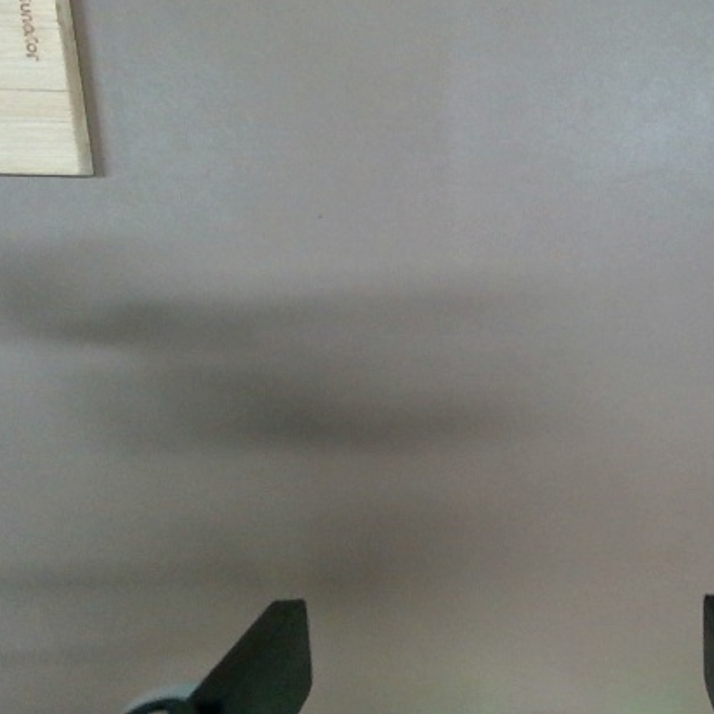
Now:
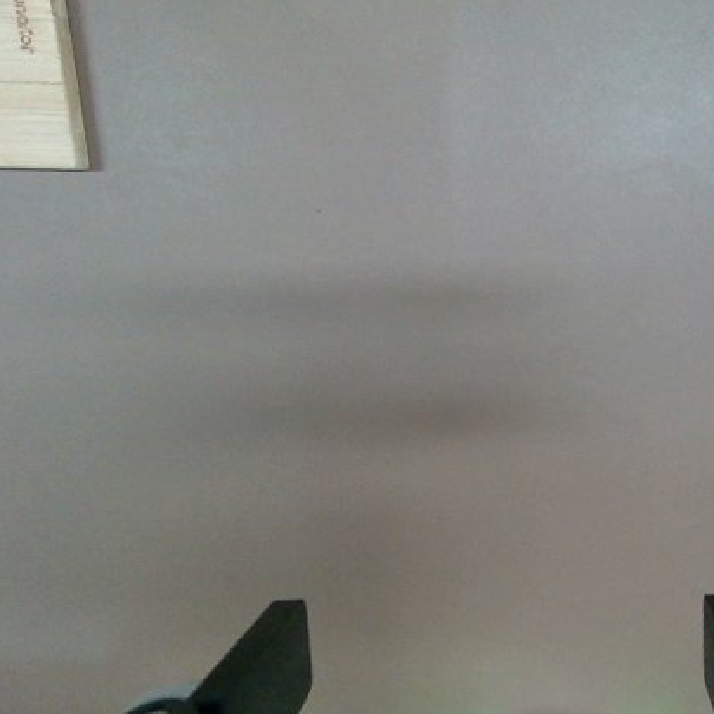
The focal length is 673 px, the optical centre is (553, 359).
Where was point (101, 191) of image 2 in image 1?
[105, 197]
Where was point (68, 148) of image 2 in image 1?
[72, 154]
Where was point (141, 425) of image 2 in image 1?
[143, 429]
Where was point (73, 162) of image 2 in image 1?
[77, 168]
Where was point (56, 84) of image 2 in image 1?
[61, 91]
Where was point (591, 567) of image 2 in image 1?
[590, 570]
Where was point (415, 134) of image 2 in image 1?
[415, 140]
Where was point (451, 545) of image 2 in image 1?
[451, 548]
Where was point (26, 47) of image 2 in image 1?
[32, 55]
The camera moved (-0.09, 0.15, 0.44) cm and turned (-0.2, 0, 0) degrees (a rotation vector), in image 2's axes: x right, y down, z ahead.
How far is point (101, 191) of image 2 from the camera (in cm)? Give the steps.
Same point in image 1: (105, 197)
Lens distortion: small
With the camera's turn undone = (105, 197) rotated by (0.2, 0, 0) degrees = (105, 195)
Shift in x = 105 - 101 = 4 px, too small to triangulate
Depth: about 54.8 cm
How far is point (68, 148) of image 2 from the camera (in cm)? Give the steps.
Same point in image 1: (72, 154)
Lens distortion: small
With the camera's turn undone = (72, 154) rotated by (0.2, 0, 0) degrees = (71, 151)
Shift in x = 71 - 68 = 3 px, too small to triangulate
Depth: about 52.3 cm
